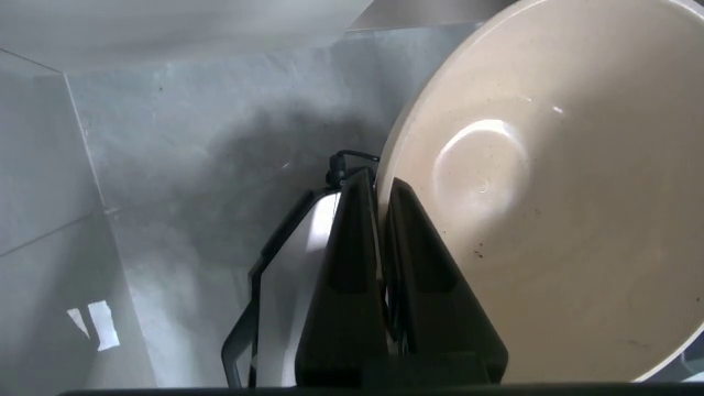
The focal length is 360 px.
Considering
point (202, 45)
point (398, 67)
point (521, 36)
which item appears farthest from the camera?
point (398, 67)

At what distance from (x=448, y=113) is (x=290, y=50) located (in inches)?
22.89

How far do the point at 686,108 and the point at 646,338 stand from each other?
88 millimetres

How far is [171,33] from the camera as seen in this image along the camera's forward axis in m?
0.428

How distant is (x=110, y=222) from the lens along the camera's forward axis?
63.9 cm

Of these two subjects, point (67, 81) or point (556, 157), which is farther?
point (67, 81)

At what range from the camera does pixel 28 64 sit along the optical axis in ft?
1.443

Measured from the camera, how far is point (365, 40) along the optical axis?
26.97 inches

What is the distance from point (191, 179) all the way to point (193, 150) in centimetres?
5.5

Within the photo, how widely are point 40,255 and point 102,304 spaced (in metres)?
0.167

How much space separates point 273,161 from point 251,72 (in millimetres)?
165

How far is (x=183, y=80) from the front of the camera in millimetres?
611

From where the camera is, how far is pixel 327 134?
0.712 m

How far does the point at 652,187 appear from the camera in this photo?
0.471ft

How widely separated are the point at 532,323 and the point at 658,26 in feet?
0.392

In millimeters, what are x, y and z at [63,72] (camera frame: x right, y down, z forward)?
(-424, -195, 525)

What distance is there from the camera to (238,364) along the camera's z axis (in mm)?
542

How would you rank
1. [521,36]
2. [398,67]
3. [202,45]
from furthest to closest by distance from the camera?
[398,67] > [202,45] > [521,36]

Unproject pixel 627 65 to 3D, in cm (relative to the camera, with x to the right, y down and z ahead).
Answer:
(10.3, -5.1, 13.1)

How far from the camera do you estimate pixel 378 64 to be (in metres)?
0.707

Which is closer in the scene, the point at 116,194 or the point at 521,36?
the point at 521,36

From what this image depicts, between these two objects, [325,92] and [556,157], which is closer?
[556,157]

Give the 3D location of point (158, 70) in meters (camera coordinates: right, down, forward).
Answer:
(-0.320, -0.222, 0.596)
